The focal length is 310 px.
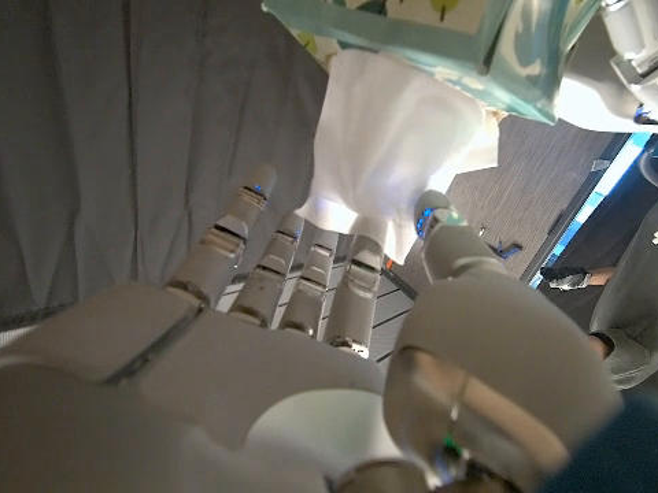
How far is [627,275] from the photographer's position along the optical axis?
0.994 metres

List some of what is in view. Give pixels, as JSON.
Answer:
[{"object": "white tissue", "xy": [377, 137]}]

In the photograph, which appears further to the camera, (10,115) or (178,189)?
(178,189)

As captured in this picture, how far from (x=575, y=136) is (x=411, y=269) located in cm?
123.4

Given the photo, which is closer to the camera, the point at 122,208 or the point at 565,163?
the point at 122,208

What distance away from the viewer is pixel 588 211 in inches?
55.64

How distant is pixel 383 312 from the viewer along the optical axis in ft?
7.179

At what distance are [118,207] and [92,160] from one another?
85 millimetres

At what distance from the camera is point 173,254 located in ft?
2.264

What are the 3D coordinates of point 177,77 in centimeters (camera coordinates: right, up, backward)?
(-25.3, 26.2, -53.7)

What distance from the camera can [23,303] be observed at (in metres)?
0.565

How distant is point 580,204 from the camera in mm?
1440

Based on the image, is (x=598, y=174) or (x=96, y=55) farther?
(x=598, y=174)

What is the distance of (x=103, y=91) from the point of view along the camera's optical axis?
0.490 metres

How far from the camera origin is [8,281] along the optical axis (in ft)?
1.756

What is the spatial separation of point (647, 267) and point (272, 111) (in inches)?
48.68

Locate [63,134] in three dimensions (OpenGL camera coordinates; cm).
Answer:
(-39.8, 15.4, -48.6)

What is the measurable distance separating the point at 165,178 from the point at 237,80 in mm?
221
